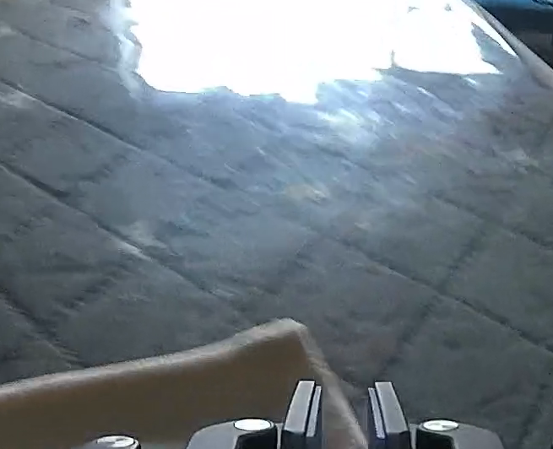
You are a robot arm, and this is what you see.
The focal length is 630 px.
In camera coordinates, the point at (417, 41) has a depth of 418 millimetres.
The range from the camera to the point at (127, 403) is 168 millimetres.
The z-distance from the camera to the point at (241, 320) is 222 millimetres.
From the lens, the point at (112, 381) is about 169 millimetres away.
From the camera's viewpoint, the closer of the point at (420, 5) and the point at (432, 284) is the point at (432, 284).
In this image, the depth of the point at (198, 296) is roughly 231 millimetres.
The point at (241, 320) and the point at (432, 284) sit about 75 millimetres from each other.
